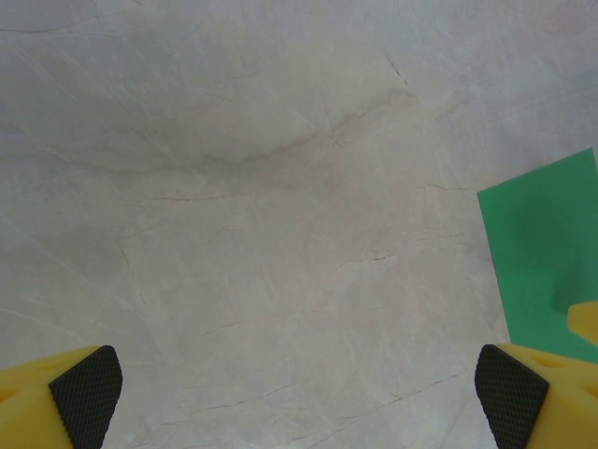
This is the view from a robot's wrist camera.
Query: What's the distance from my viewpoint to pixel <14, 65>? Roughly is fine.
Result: Around 5 in
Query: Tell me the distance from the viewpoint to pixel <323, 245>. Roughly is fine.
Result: Around 7 in
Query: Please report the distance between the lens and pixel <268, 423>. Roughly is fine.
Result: Around 7 in
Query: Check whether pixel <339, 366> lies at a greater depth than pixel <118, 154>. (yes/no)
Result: Yes
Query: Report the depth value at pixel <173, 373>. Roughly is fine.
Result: Around 6 in
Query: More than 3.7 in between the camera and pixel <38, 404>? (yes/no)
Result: No
